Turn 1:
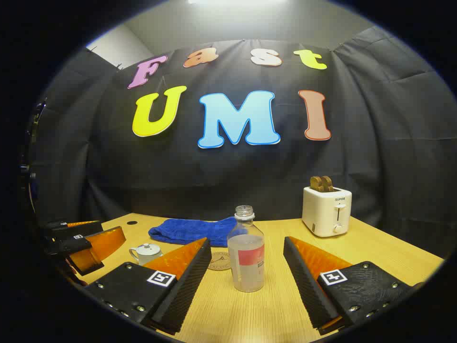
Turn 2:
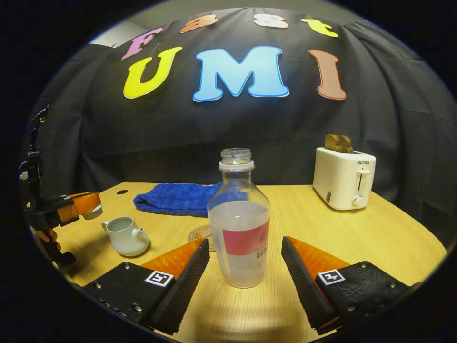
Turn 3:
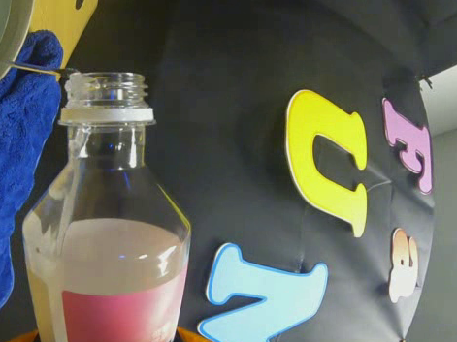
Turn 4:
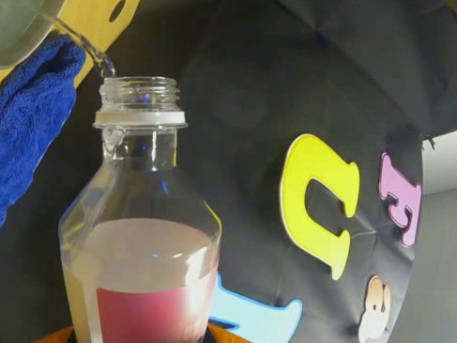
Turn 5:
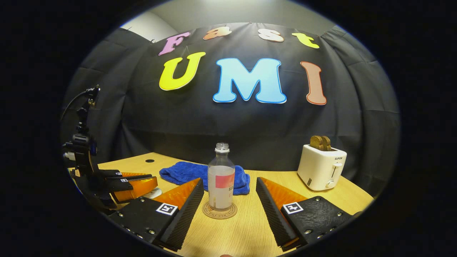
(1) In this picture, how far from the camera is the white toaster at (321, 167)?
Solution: 25.1 cm
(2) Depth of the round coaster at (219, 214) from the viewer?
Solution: 20.6 cm
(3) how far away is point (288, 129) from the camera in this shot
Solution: 50.0 cm
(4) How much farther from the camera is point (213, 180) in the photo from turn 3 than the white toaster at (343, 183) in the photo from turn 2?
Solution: 30.0 cm
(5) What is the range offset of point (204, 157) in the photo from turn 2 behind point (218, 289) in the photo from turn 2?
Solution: 46.0 cm
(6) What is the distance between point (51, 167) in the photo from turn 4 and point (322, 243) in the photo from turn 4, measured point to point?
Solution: 64.0 cm
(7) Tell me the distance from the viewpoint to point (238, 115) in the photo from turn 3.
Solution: 63.5 cm
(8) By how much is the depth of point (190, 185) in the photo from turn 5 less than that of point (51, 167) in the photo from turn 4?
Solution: 32.7 cm
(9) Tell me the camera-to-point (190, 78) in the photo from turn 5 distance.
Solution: 59.9 cm
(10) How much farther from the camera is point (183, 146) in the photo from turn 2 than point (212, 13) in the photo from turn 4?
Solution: 8.8 cm
